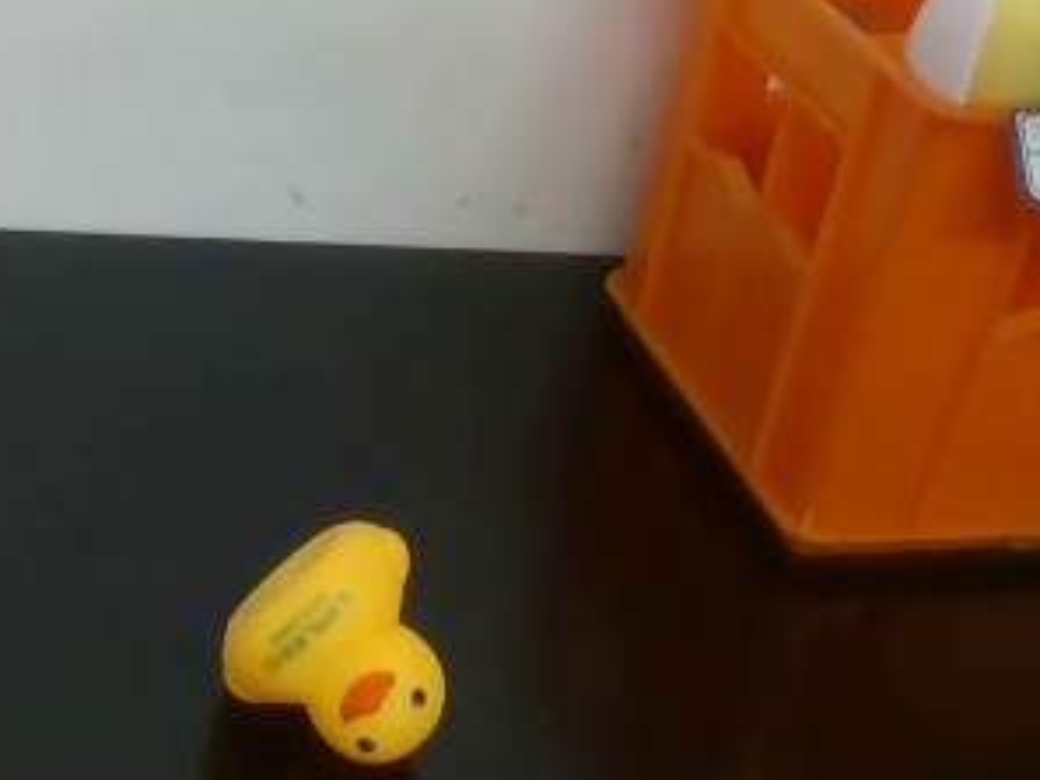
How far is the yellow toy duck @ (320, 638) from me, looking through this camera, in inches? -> That's 17.7in.
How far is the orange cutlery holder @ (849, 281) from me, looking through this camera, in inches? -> That's 21.1in.
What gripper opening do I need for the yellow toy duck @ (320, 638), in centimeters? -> 4.5cm
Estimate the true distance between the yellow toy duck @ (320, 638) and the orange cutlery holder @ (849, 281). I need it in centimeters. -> Estimated: 17.1cm.
